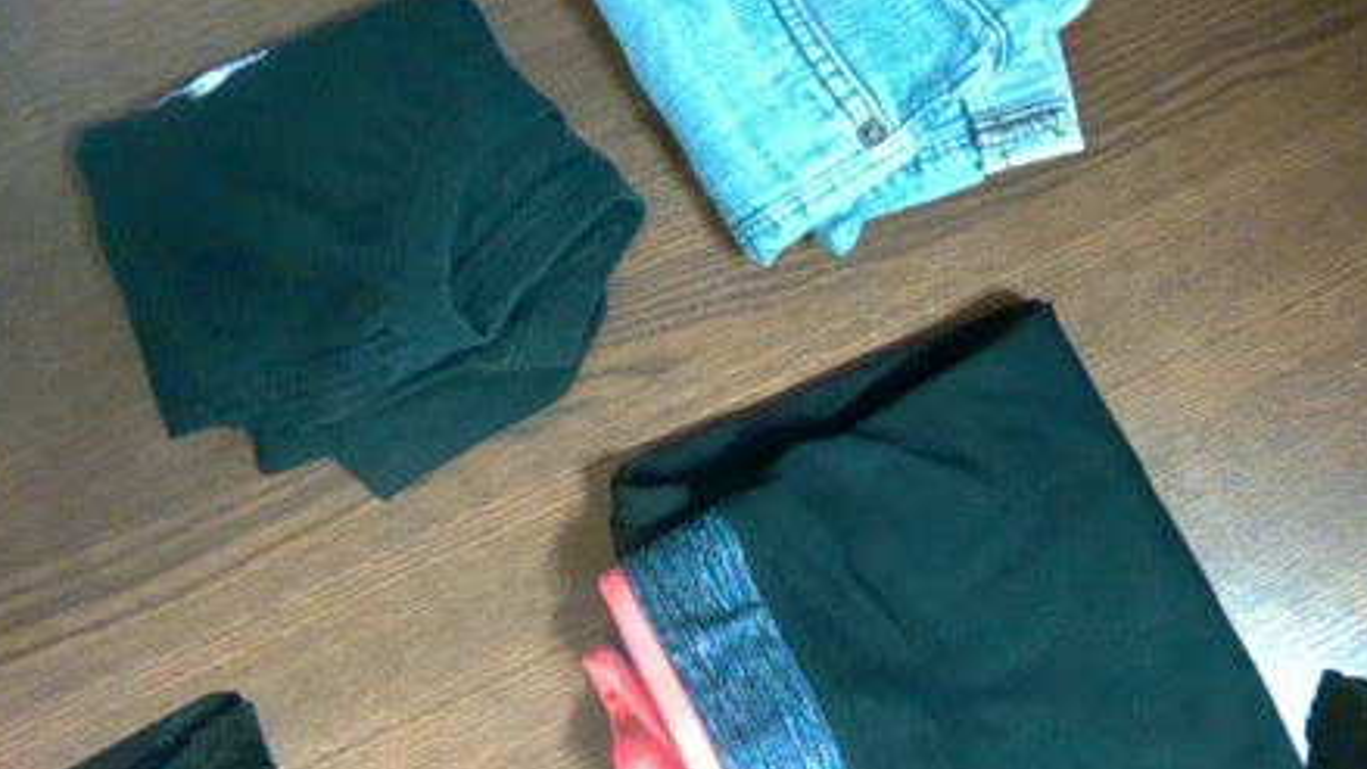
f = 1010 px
left or right: which way does the black garment at pixel (982, 583) go to reach the teal garment at pixel (365, 216)?
A: left B: right
A
For reaching the black garment at pixel (982, 583), does the teal garment at pixel (365, 216) go up or down in the picture?
A: down B: up
A
Is the teal garment at pixel (365, 216) narrow enough to fit in the gripper, which opens to 9 cm?
A: No B: Yes
A
